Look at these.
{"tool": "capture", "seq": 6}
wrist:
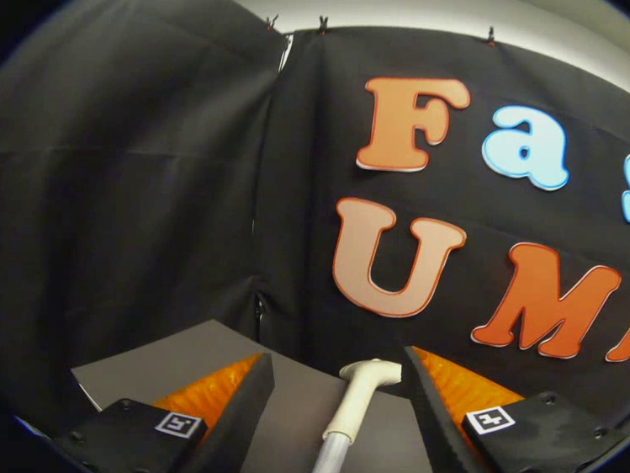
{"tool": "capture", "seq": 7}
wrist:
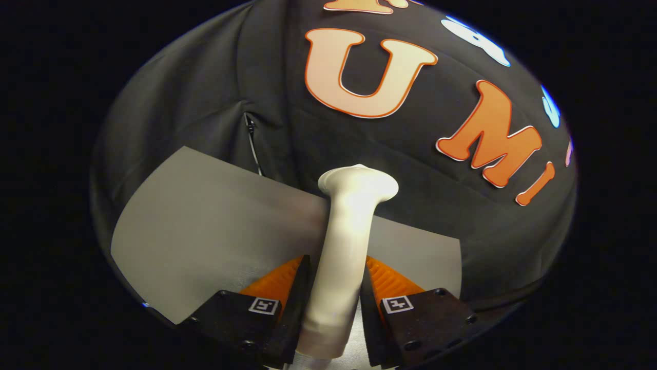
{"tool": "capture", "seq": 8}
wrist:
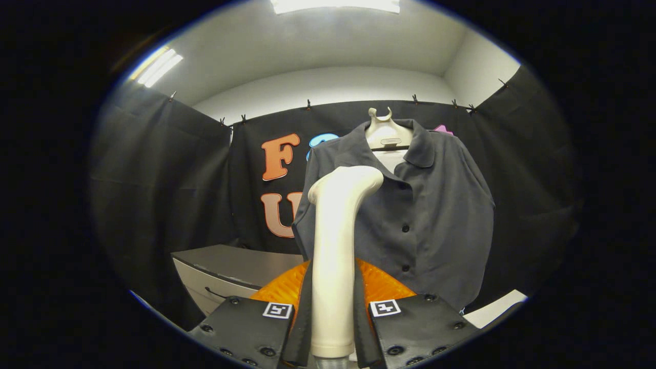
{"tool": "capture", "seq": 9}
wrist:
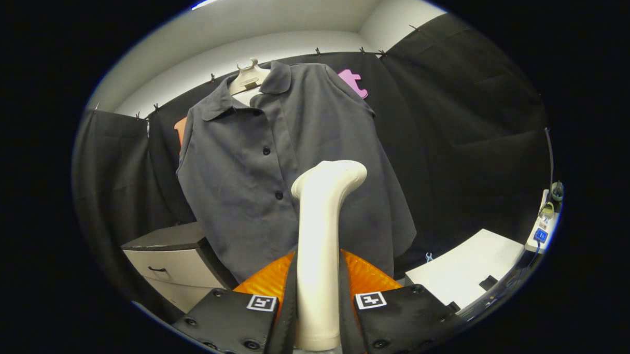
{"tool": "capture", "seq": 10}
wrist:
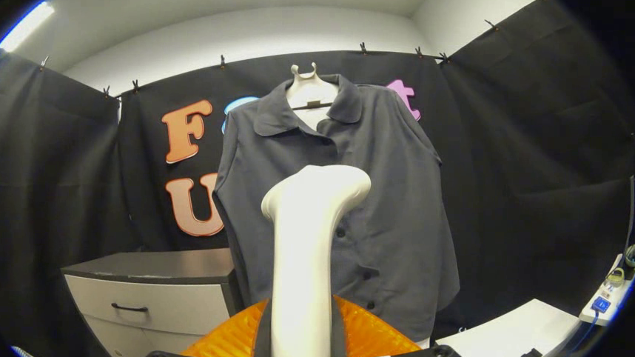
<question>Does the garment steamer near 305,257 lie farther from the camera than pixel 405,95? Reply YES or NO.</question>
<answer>NO</answer>
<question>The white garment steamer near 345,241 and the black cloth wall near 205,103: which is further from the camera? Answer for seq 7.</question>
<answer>The black cloth wall</answer>
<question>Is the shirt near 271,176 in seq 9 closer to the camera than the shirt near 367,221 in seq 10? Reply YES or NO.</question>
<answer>YES</answer>
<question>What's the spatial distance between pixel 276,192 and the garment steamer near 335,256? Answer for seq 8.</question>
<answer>100.7 cm</answer>
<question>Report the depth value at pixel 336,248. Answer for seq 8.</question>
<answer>11.2 cm</answer>
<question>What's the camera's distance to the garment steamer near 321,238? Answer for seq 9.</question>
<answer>11.2 cm</answer>
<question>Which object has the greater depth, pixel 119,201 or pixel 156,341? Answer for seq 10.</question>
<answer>Pixel 119,201</answer>
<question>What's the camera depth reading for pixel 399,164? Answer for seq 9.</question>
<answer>104.9 cm</answer>
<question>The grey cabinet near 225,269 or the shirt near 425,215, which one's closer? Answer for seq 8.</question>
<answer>The shirt</answer>
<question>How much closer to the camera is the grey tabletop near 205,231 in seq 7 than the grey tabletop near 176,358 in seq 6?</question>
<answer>22.3 cm</answer>
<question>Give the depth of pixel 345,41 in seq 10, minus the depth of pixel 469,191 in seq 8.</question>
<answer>153.7 cm</answer>
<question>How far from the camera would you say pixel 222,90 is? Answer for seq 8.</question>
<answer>194.1 cm</answer>
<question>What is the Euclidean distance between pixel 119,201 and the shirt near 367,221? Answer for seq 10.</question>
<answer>126.2 cm</answer>
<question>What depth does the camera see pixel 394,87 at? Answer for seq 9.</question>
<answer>102.8 cm</answer>
